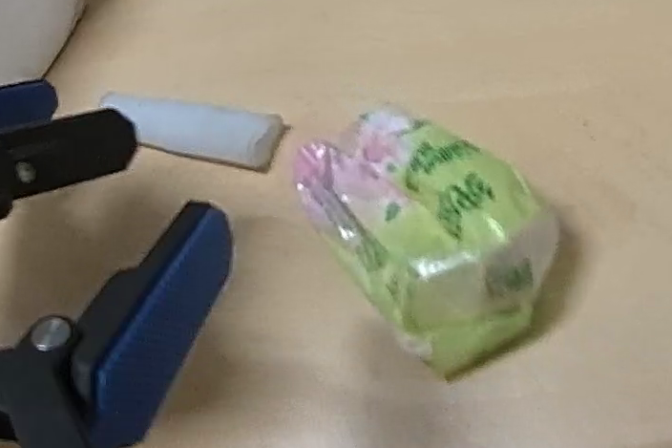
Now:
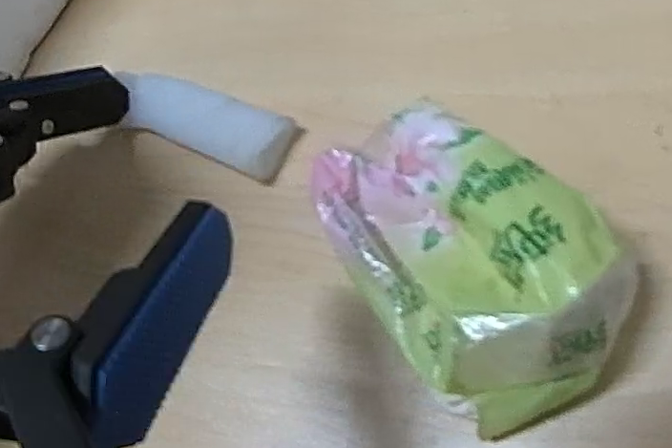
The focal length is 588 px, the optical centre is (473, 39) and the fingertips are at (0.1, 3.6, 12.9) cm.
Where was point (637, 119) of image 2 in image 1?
[566, 114]
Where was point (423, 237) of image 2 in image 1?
[386, 211]
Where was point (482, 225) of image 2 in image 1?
[429, 190]
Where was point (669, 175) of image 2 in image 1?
[594, 158]
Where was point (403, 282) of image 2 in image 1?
[368, 243]
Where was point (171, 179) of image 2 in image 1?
[171, 187]
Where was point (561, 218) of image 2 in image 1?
[492, 182]
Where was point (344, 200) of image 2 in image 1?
[320, 183]
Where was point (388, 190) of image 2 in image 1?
[357, 174]
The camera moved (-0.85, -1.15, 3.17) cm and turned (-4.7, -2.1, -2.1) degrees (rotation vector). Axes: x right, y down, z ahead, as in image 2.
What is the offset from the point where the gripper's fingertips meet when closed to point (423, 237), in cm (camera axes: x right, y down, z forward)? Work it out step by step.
Same point in image 1: (386, 211)
Lens distortion: small
Without the rotation = (386, 211) rotated by (4.7, 2.1, 2.1) degrees = (404, 156)
Shift in y = 156 − 237 = -81 px
Pixels from centre = 156 − 39 = 117 px
Depth = (focal length × move down − pixels from centre × move ahead) / shift = (588 × (-1.15) − 117 × 3.17) / (-81) = (-676.2 − 370.89) / (-81) = -1047.09 / (-81) = 12.9 cm
Right of the camera ≈ -1.2 cm
Down from the camera ≈ 4.6 cm
From the fingertips = (right, down, depth) − fingertips = (-1.2, 4.6, 12.9) − (0.1, 3.6, 12.9) = (-1.3, 1.0, 0.0) cm
Between the fingers? yes
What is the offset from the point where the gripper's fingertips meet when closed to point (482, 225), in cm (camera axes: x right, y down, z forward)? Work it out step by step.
Same point in image 1: (429, 190)
Lens distortion: small
Without the rotation = (429, 190) rotated by (4.7, 2.1, 2.1) degrees = (447, 138)
Shift in y = 138 − 225 = -87 px
Pixels from centre = 138 − 39 = 99 px
Depth = (focal length × move down − pixels from centre × move ahead) / shift = (588 × (-1.15) − 99 × 3.17) / (-87) = (-676.2 − 313.83) / (-87) = -990.03 / (-87) = 11.4 cm
Right of the camera = (x − centre x) × depth / focal length = (482 − 473) × 11.4 / 588 = 0.2 cm
Down from the camera = (y − centre y) × depth / focal length = (225 − 39) × 11.4 / 588 = 3.6 cm
From the fingertips = (right, down, depth) − fingertips = (0.2, 3.6, 11.4) − (0.1, 3.6, 12.9) = (0.1, 0.0, -1.5) cm
Between the fingers? yes
